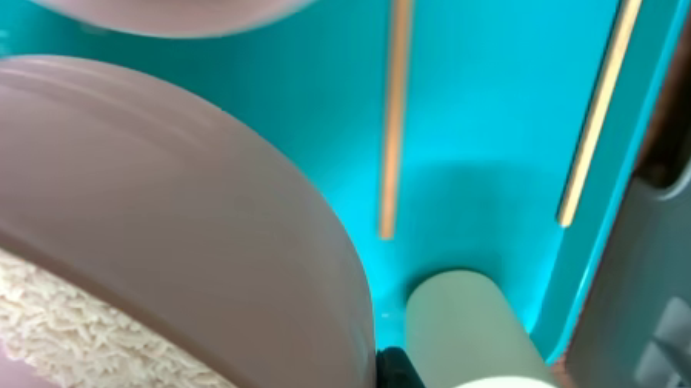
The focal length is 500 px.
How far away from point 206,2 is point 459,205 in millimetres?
152

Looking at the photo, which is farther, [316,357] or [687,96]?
[687,96]

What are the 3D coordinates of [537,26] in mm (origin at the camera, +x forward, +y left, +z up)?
(211, -83, 72)

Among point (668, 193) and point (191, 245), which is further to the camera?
point (668, 193)

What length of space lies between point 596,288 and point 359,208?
0.510 feet

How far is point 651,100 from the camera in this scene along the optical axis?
0.22m

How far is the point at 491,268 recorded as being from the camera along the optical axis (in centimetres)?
28.2

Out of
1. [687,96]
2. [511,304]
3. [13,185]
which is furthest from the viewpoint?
[511,304]

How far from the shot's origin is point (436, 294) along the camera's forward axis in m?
0.27

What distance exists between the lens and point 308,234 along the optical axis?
0.259 ft

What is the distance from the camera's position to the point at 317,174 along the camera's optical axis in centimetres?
24.8

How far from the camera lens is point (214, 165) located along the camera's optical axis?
73mm

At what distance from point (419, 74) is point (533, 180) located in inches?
3.30

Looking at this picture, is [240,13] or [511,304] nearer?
[240,13]

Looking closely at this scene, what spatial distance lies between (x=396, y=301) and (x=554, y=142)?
127 mm

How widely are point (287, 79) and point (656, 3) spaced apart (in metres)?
0.16

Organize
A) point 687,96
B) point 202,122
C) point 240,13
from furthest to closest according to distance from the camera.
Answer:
point 687,96
point 240,13
point 202,122

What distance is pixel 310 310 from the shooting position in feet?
0.22

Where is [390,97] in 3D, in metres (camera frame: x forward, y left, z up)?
(0.227, -0.021, 0.044)

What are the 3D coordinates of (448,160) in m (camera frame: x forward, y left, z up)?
(0.245, -0.051, 0.016)

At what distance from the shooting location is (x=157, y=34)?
0.650ft

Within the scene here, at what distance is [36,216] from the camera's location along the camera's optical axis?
0.05 m

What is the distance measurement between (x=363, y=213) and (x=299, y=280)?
192mm
